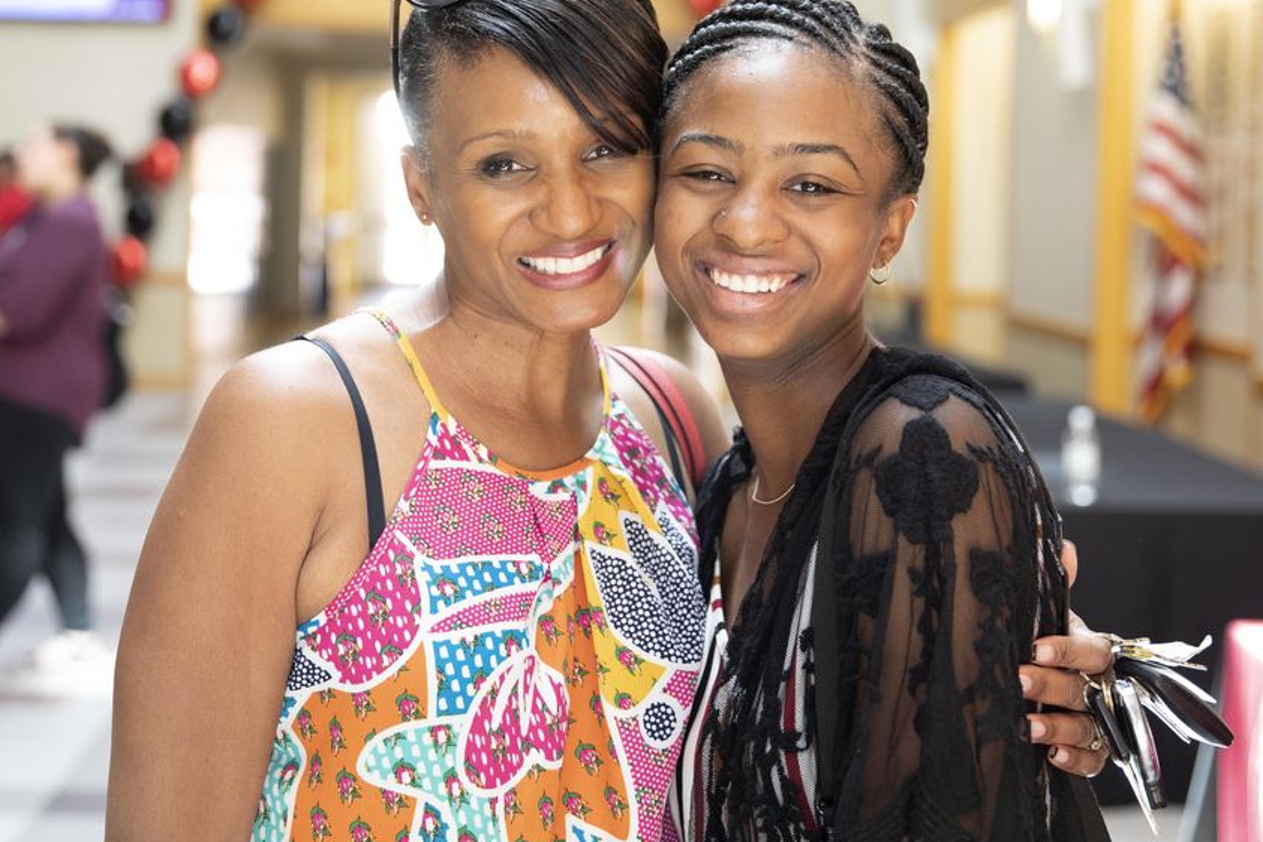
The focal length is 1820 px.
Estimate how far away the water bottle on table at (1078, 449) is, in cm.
512.9
